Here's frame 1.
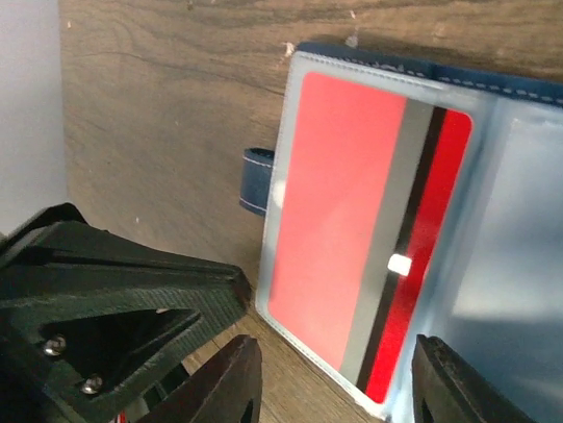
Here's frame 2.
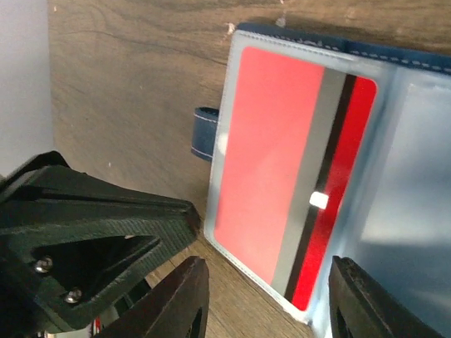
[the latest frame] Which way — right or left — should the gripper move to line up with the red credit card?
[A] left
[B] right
B
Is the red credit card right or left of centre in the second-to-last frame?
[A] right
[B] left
A
